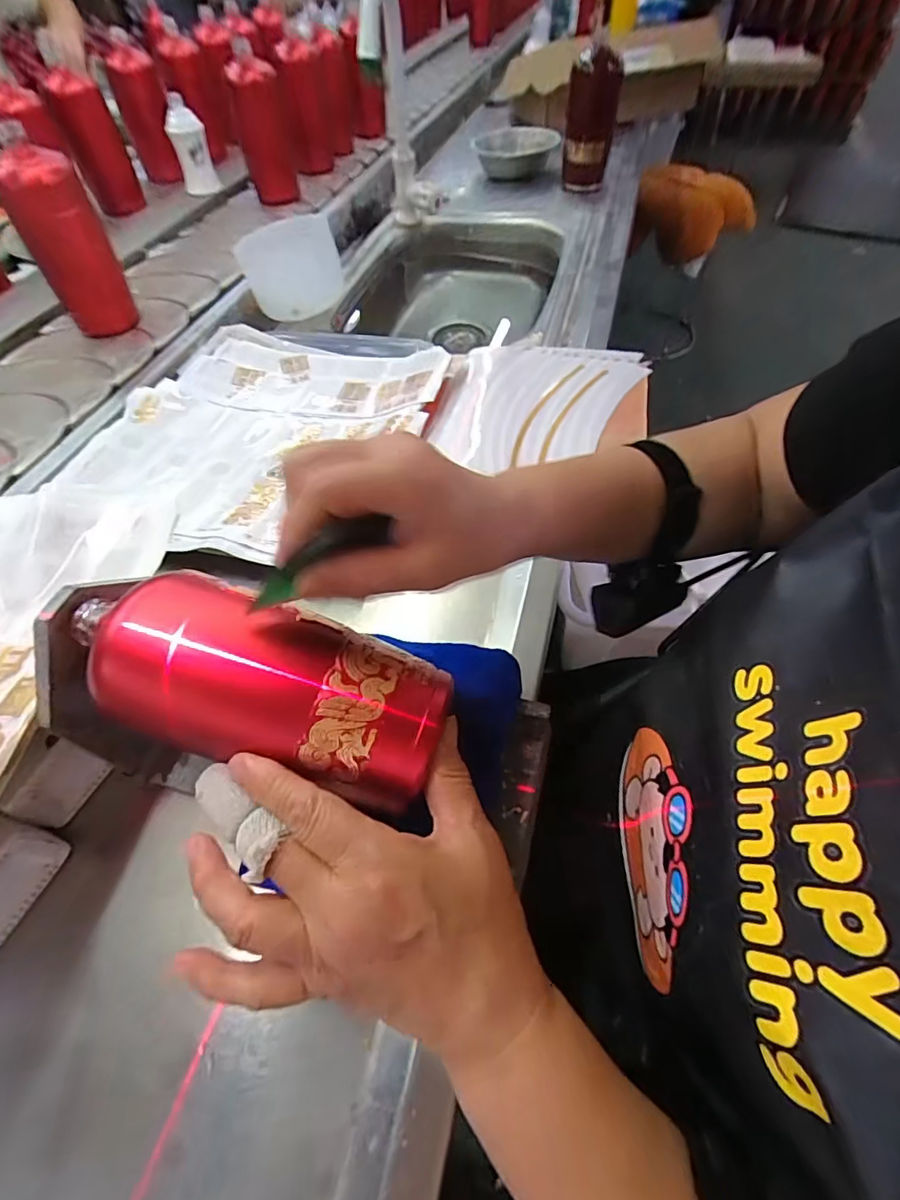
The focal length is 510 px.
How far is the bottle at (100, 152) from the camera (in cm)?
87.3
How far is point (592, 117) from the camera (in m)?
0.862
